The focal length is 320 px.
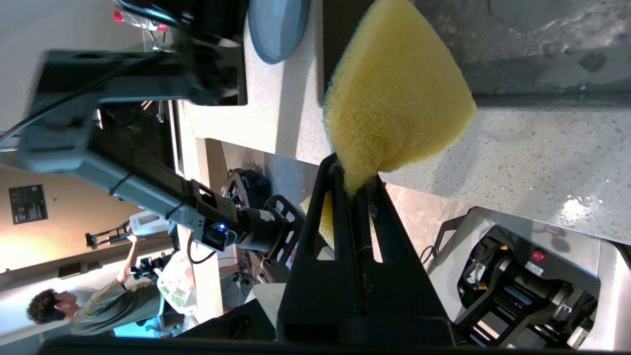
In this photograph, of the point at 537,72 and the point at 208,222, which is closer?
the point at 537,72

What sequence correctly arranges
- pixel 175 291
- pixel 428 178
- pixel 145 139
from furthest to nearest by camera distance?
pixel 175 291 > pixel 145 139 > pixel 428 178

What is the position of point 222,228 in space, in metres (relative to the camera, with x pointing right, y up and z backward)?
(-0.172, -0.090, -0.578)

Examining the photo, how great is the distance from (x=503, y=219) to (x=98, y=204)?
3389 mm

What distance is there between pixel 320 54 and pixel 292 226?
0.350m

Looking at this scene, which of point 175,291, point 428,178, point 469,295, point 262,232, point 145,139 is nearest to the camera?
point 428,178

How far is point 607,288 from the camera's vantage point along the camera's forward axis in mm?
739

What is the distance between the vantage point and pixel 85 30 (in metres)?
1.435

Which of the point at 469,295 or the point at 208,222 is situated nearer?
the point at 208,222

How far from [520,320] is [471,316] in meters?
0.120

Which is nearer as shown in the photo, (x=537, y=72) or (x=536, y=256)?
(x=537, y=72)

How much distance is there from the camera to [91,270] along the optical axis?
305.0cm

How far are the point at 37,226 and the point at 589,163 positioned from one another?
3.768 metres

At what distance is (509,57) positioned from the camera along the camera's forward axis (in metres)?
0.470

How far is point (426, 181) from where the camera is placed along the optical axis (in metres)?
0.375

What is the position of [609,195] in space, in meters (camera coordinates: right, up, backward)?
(0.224, -0.013, -0.240)

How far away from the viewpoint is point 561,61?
41.5cm

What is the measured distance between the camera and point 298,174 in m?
2.313

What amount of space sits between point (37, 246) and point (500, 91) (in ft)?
12.284

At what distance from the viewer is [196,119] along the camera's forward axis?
3.708 ft

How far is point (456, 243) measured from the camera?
1063mm

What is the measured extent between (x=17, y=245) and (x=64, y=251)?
0.336m

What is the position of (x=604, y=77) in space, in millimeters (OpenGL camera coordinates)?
(350, 124, -380)
